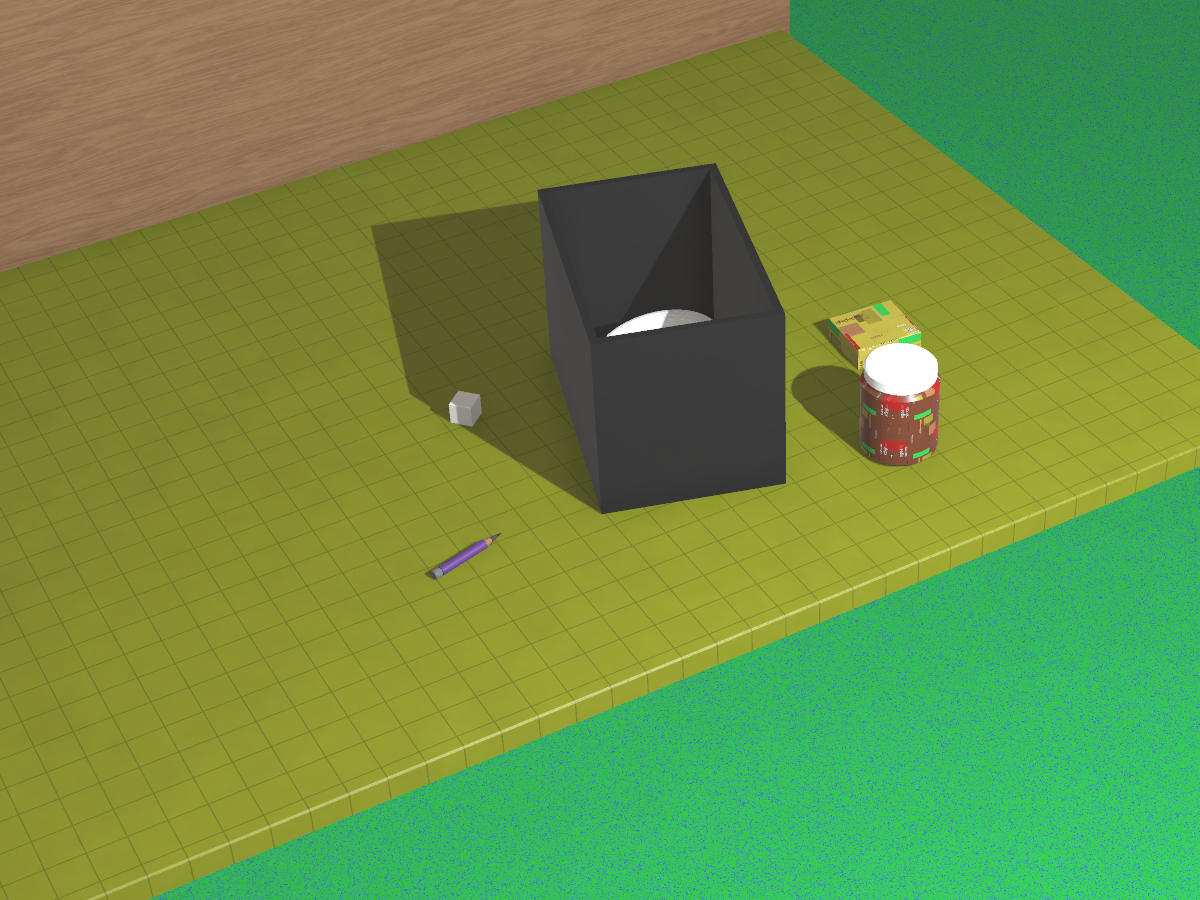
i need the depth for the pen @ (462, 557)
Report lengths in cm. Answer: 247 cm
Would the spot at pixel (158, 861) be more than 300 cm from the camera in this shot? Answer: no
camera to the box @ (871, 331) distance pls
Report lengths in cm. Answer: 271 cm
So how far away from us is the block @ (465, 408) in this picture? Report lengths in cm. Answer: 264 cm
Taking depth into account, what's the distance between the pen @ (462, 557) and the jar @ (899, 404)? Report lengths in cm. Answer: 48 cm
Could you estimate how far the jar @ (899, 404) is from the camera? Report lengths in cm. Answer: 250 cm
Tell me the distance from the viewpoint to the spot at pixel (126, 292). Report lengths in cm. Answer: 290 cm
